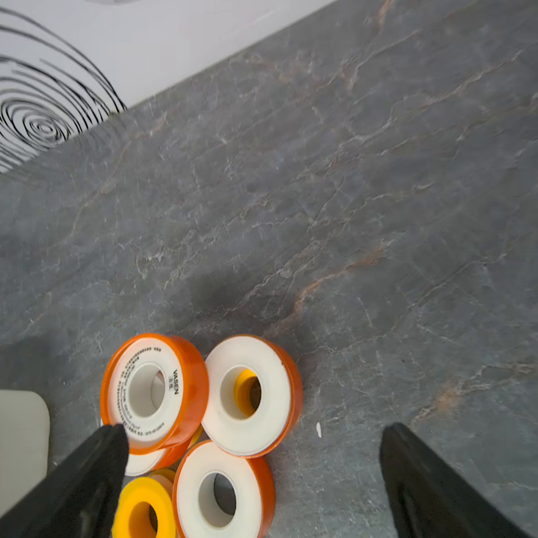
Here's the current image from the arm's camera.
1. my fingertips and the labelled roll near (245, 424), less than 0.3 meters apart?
Yes.
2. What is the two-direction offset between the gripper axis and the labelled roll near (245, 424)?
0.006 meters to the left; 0.081 meters down.
